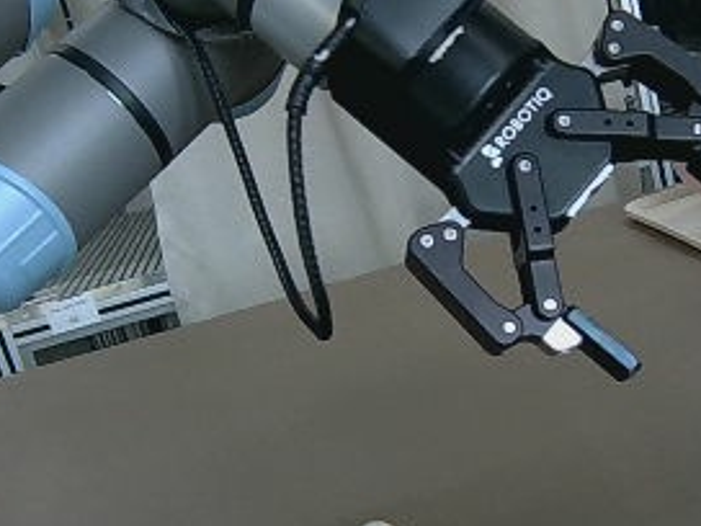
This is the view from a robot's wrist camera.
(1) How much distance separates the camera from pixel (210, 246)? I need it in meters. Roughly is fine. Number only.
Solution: 2.01
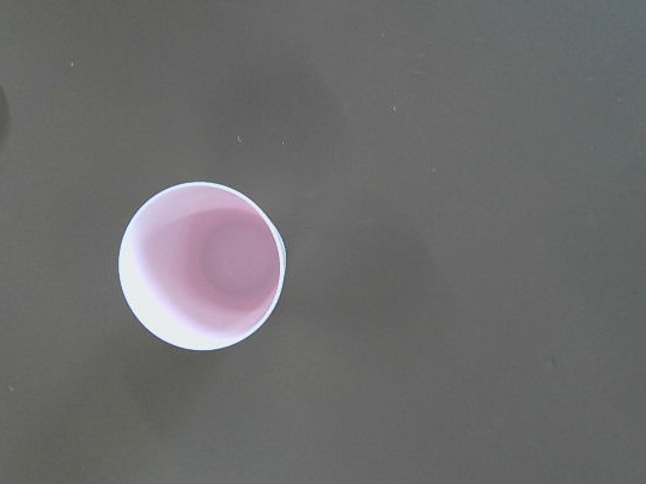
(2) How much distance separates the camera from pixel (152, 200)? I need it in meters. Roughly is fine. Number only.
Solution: 0.26
